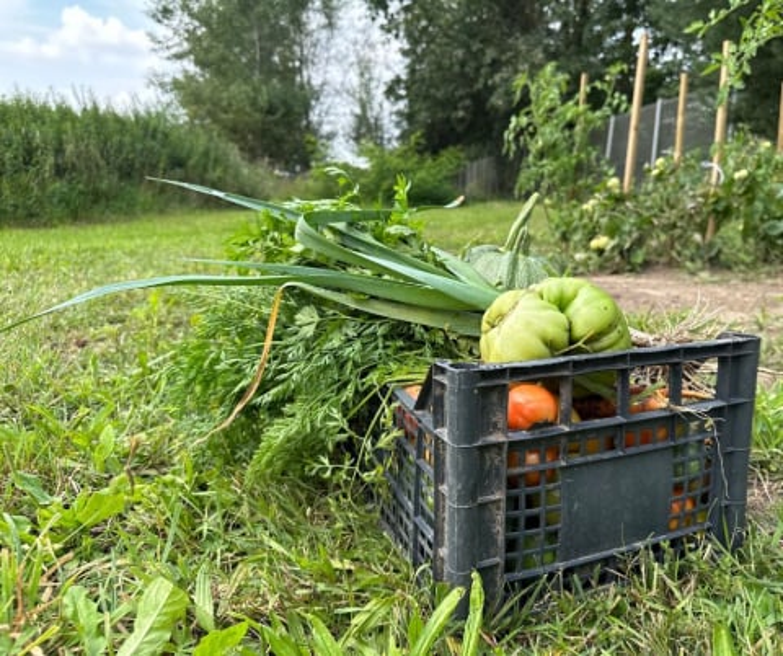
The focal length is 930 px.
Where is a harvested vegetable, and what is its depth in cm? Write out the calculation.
Location: (552, 322)
Edge pixels: (482, 328), (623, 314)
Size in the image = √((623 − 482)² + (328 − 314)²) = 142 px
Actual size ≈ 14.4 cm
Depth = focal length × actual size / size in the image = 930 × 14.4 / 142 = 94.3 cm
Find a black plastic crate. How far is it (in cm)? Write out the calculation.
Location: (571, 464)
Edge pixels: (382, 506), (751, 425)
Size in the image = √((751 − 382)² + (506 − 425)²) = 378 px
Actual size ≈ 37.2 cm
Depth = focal length × actual size / size in the image = 930 × 37.2 / 378 = 91.5 cm
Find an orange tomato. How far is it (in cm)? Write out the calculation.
Location: (530, 407)
Edge pixels: (509, 412), (557, 400)
Size in the image = √((557 − 509)² + (412 − 400)²) = 49 px
Actual size ≈ 4.7 cm
Depth = focal length × actual size / size in the image = 930 × 4.7 / 49 = 89.2 cm
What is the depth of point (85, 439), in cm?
121.2
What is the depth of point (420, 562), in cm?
94.7
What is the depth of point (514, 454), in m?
0.882
